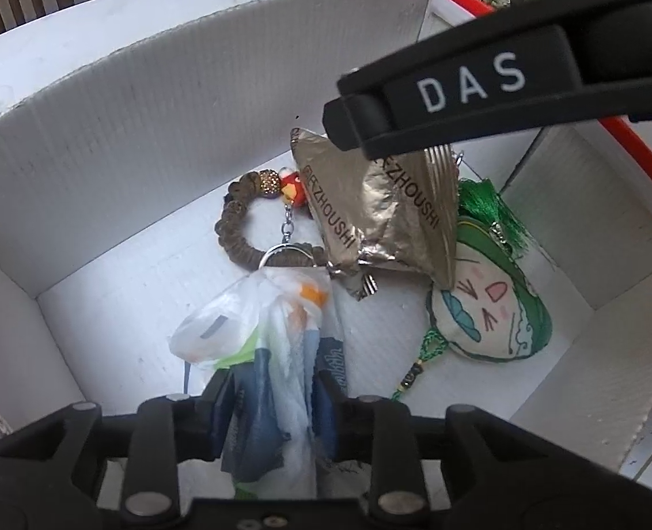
What depth would a depth sensor at the camera report for the bead keychain seen at (251, 227) in inches? Leave out the unit. 8.9
Could you estimate how far the spot at pixel (577, 336) is from the camera in inches? Leave out the unit. 8.9
For the green face pouch seen at (493, 308) and the spot at pixel (12, 130), which is farther from the camera? green face pouch seen at (493, 308)
How far is it from the bead keychain seen at (251, 227) over to the green face pouch seen at (493, 308) in inches? Leave out the unit. 5.1
Give me the difference in range between the spot at pixel (527, 194) and the spot at pixel (375, 224), the first being farther. Report lengths in inches. Leave out the unit. 2.7
Can you tell how far the spot at pixel (325, 177) is from the camera in inches? Leave out the unit. 7.4
